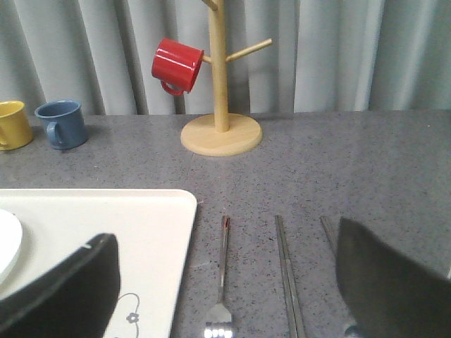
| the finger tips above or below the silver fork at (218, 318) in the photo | above |
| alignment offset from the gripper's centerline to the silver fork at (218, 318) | 0.008 meters left; 0.185 meters down |
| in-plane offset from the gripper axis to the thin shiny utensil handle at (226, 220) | 0.001 meters left; 0.154 meters down |
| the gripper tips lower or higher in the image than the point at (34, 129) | lower |
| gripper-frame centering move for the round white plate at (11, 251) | 0.243 meters left; 0.163 meters down |
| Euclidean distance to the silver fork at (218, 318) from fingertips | 0.244 meters |
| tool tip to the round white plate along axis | 0.233 meters |
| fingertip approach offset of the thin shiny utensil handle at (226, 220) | 0.289 meters |
